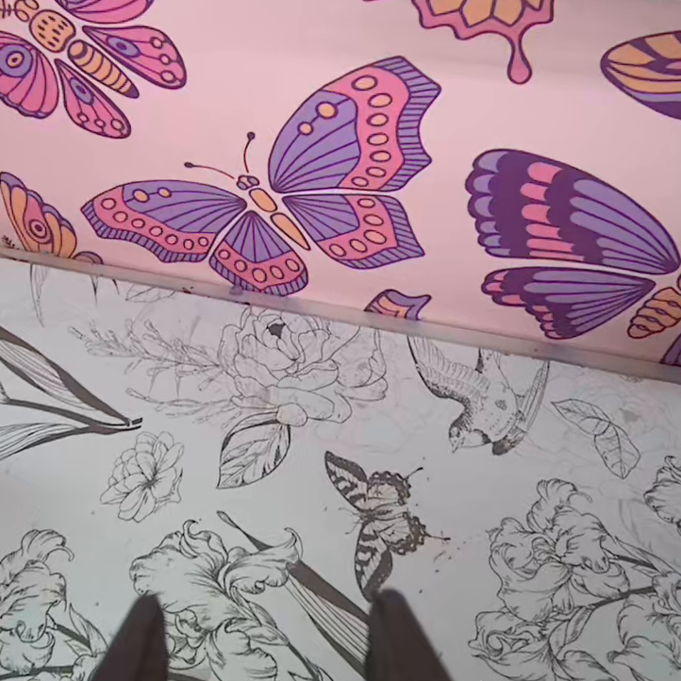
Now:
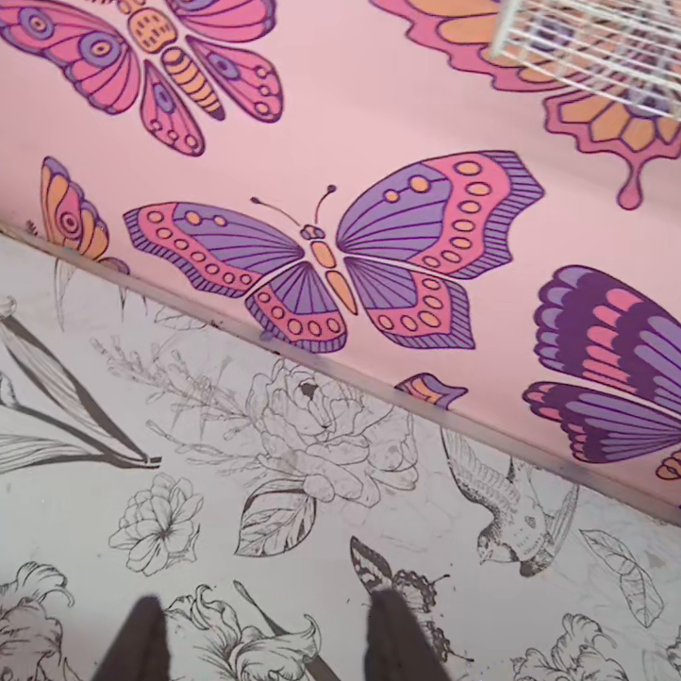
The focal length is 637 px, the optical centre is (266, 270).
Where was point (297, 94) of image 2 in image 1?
[194, 55]
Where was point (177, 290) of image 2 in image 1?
[147, 268]
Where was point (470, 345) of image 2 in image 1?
[419, 252]
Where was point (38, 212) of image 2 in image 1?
[9, 226]
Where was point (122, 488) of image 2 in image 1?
[108, 451]
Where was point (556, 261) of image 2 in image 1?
[472, 151]
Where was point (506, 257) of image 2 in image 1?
[426, 159]
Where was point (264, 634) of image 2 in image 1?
[249, 551]
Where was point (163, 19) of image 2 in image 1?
[58, 17]
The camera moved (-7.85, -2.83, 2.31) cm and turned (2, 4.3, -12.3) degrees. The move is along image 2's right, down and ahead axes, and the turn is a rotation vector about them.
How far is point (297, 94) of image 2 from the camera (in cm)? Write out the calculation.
Match in image 1: (194, 55)
Lens distortion: small, but non-square pixels can throw off triangulation
Estimated depth ≈ 44.6 cm
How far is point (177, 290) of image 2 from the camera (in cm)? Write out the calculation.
Match in image 1: (147, 268)
Lens distortion: small
Without the rotation = (147, 268) rotated by (-2, -4.3, 12.3) degrees = (98, 259)
Disparity in x = 98 - 177 = -79 px
Pixels from centre = 98 - 266 = -168 px
Depth = (focal length · move right - pixels from centre · move ahead) / disparity = (637 · (-7.85) - (-168) · 2.31) / (-79) = (-5000.45 - (-388.08)) / (-79) = -4612.37 / (-79) = 58.4 cm
